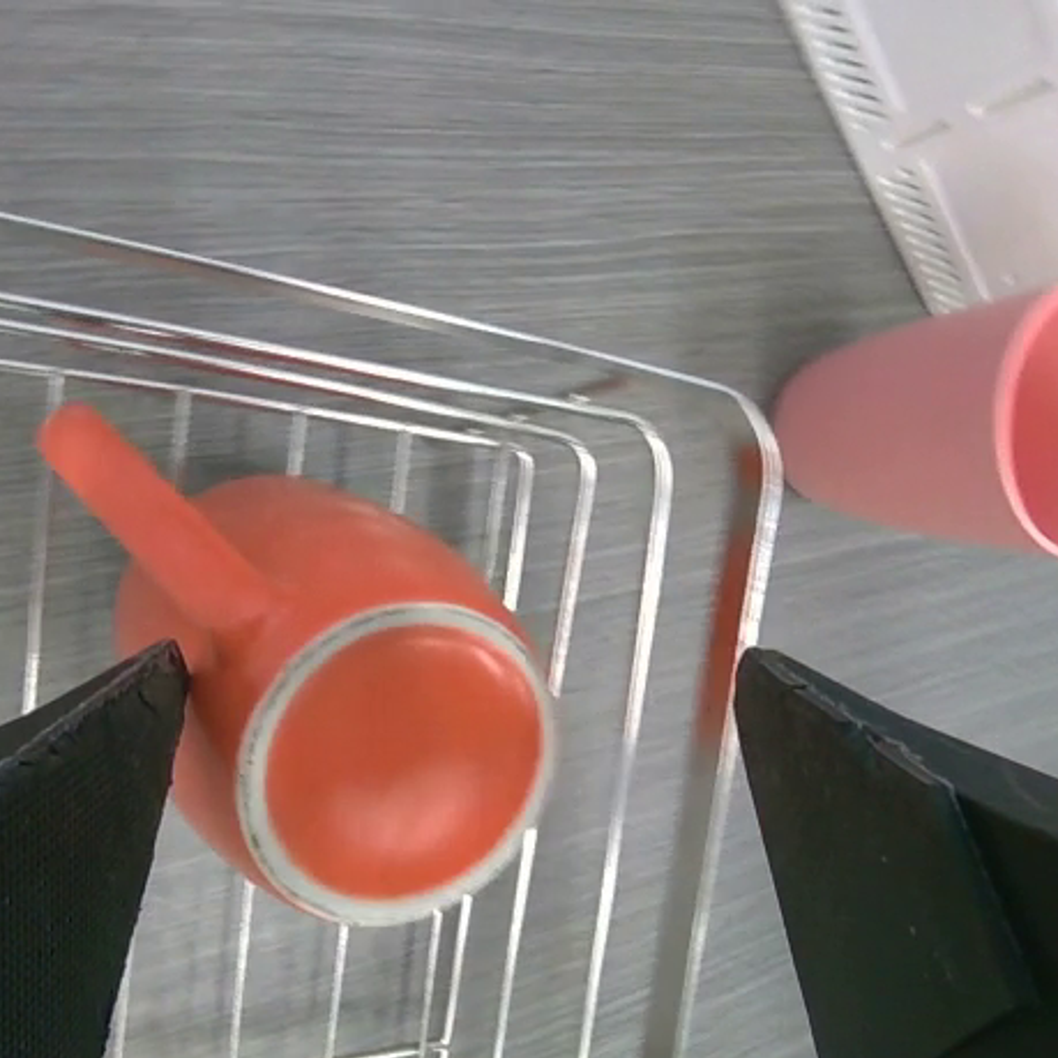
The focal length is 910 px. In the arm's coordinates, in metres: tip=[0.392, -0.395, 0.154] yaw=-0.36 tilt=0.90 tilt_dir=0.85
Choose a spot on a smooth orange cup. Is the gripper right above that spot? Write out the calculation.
Smooth orange cup: at (367, 750)
Going straight down, the gripper lands at: (461, 665)
Error right in the image ~ -0.017 m
Error up in the image ~ -0.013 m
Image right, in the arm's axes = (cos(yaw), sin(yaw)) = (cos(-0.36), sin(-0.36)) = (0.936, -0.352)
Image up, in the arm's axes = (-sin(yaw), cos(yaw)) = (0.352, 0.936)
Move = error right * image right + error up * image up = -0.017 * (0.936, -0.352) + (-0.013) * (0.352, 0.936) = (-0.020, -0.006) m
Goal = tip + move = (0.392, -0.395) + (-0.020, -0.006) = (0.372, -0.401) m
Distance to move = sqrt((-0.020)**2 + (-0.006)**2) = 0.021 m
Lined up (within 0.02 m)? 0.021 >= 0.02, so no
